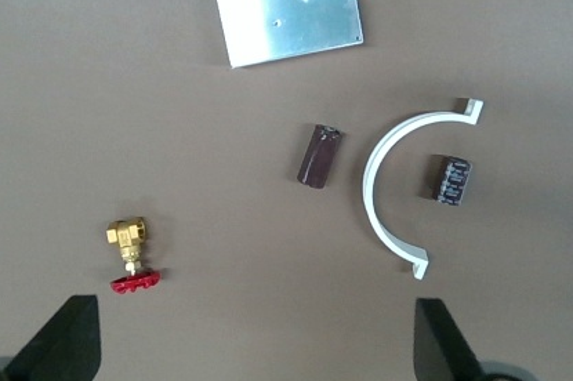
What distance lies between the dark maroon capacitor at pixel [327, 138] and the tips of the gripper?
38.8cm
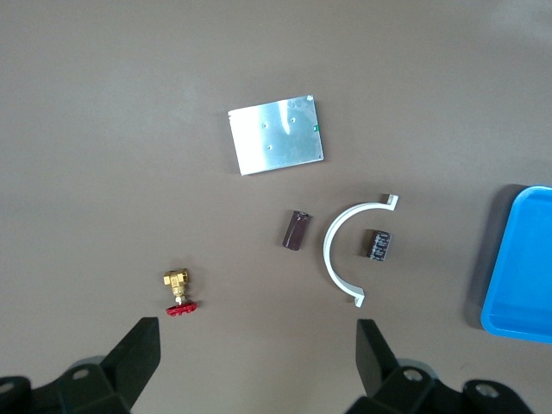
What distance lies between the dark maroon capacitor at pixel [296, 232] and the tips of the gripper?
39.0cm
